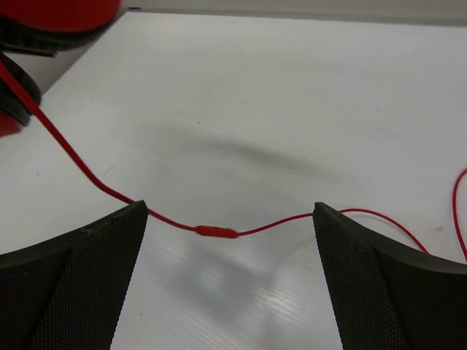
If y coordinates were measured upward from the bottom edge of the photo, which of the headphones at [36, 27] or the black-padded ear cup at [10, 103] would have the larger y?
the headphones
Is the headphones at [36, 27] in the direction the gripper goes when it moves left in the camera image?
yes
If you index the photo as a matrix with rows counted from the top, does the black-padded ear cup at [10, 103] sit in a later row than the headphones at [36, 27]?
yes
